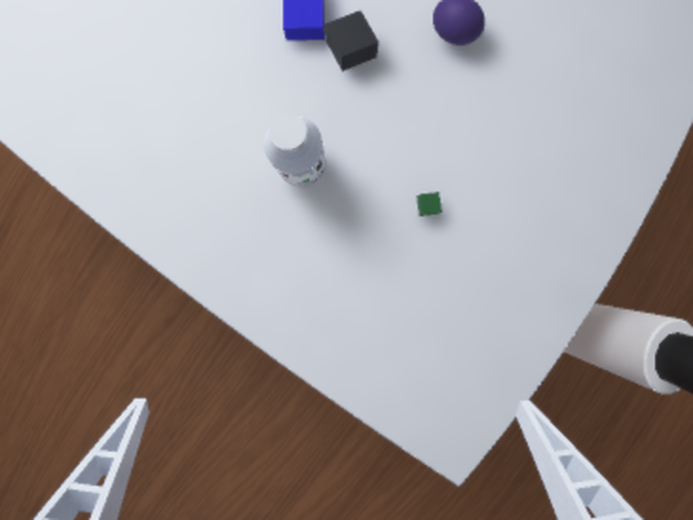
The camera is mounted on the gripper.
Estimate the camera's range to the bottle at [295, 148]. (in centimeters) Leave out the unit. -> 38.3
Estimate the camera's range to the ball at [458, 19]. (in centimeters) Leave out the unit. -> 45.8
Estimate the camera's range to the cube at [352, 40]. (in centimeters) Leave out the unit. -> 46.9
